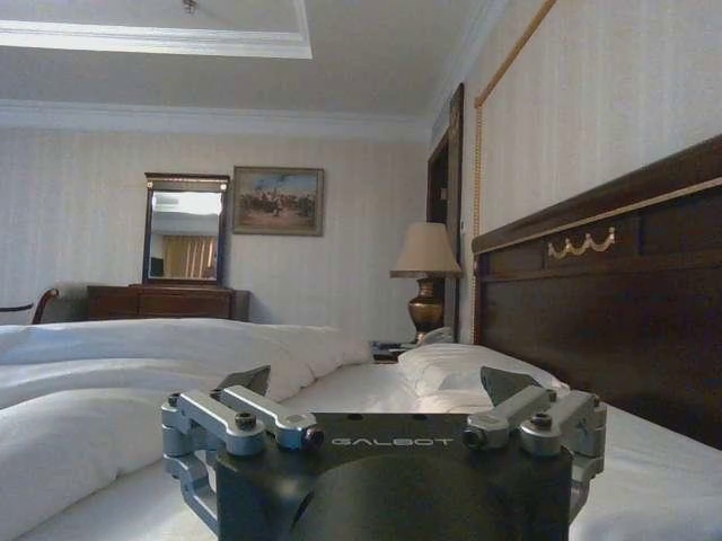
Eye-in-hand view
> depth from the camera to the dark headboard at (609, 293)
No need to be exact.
1.1m
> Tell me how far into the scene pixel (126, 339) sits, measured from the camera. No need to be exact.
0.9m
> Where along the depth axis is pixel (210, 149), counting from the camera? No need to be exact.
3.9m
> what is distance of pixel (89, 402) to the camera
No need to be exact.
0.7m
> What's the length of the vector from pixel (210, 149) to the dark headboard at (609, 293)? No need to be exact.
3.6m
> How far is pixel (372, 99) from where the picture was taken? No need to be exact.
3.6m
